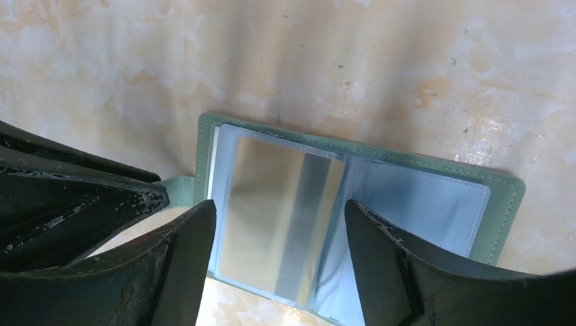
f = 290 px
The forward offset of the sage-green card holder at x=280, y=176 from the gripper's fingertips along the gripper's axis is 15 mm.
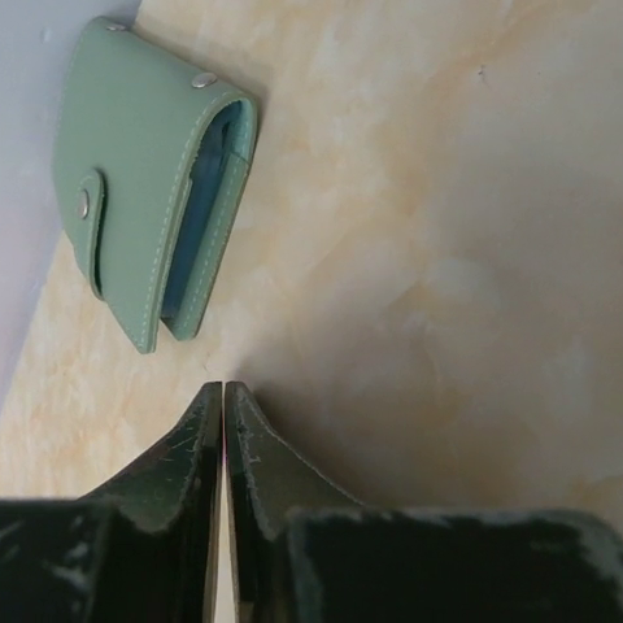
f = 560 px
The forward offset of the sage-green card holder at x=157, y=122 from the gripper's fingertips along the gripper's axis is 61 mm.
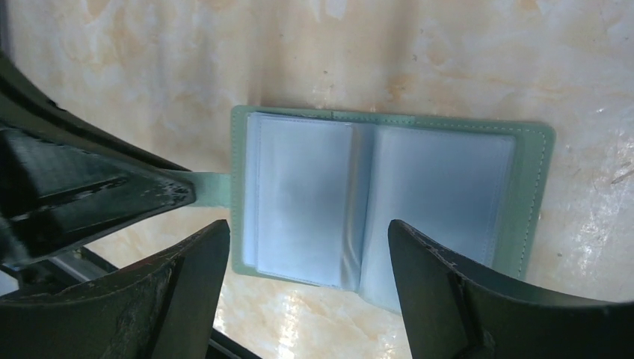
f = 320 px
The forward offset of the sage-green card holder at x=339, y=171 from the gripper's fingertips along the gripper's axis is 33 mm.
